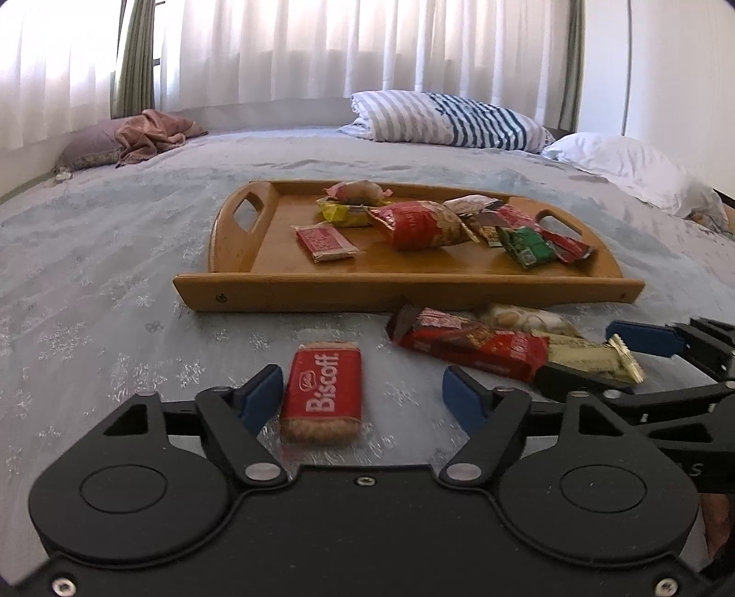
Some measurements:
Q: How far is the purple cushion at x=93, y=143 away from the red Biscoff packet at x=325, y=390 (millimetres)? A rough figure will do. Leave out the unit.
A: 1265
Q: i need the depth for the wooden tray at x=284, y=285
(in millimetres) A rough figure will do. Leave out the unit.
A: 202
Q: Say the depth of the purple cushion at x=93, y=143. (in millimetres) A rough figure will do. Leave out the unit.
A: 821
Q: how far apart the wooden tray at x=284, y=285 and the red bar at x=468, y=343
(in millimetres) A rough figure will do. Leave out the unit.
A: 111
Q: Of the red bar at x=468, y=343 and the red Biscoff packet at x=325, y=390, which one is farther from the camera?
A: red bar
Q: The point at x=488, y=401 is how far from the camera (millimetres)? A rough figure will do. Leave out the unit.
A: 106
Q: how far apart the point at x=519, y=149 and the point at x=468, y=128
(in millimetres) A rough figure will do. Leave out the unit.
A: 244
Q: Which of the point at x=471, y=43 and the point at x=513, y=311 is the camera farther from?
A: point at x=471, y=43
